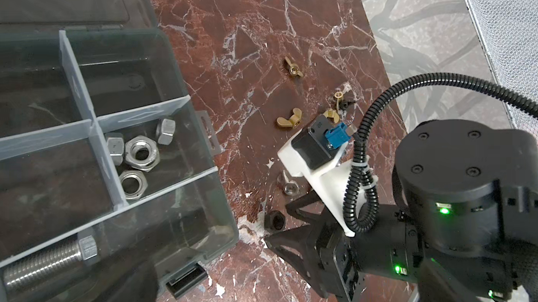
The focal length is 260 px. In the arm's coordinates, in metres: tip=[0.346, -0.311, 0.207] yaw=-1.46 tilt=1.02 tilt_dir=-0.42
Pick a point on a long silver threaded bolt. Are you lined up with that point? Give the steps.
Long silver threaded bolt: pixel (46, 264)
Spot straight below the gripper: (151, 252)
Error right in the picture ~ -0.070 m
Error up in the picture ~ -0.003 m
Picture right, in the arm's axes = (cos(yaw), sin(yaw)) = (cos(-1.46), sin(-1.46)) = (0.111, -0.994)
Picture up, in the arm's axes = (-sin(yaw), cos(yaw)) = (0.994, 0.111)
Move = error right * picture right + error up * picture up = -0.070 * (0.111, -0.994) + (-0.003) * (0.994, 0.111) = (-0.011, 0.069) m
Target = tip + move = (0.346, -0.311) + (-0.011, 0.069) = (0.335, -0.242) m
Length of the move = sqrt((-0.011)**2 + 0.069**2) = 0.070 m
Lined up (within 0.02 m)? 0.070 >= 0.02, so no
